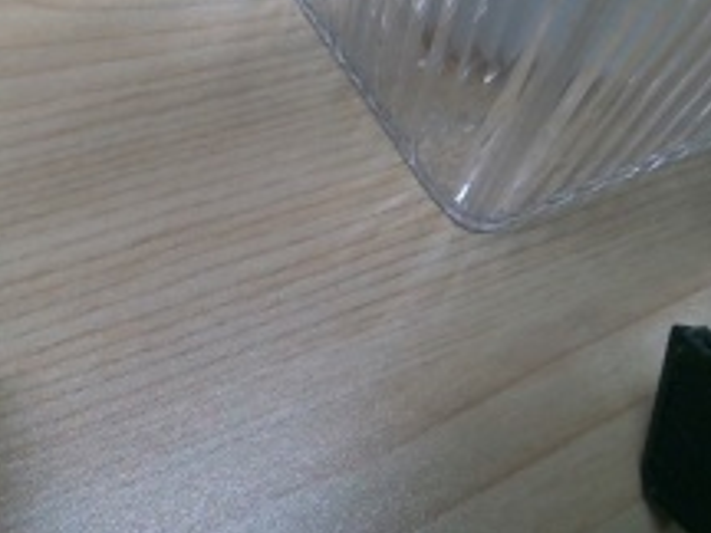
the surface at (274, 218) / the surface at (554, 172) distance: 0.046 meters
the surface at (307, 215) ↔ the surface at (656, 143) distance: 0.061 meters
depth reading for the surface at (307, 215): 0.128 meters
front-most of the surface at (554, 172), the surface at (689, 166): the surface at (554, 172)
camera range to the surface at (656, 143): 0.137 meters
the surface at (274, 218) distance from lens: 0.127 meters
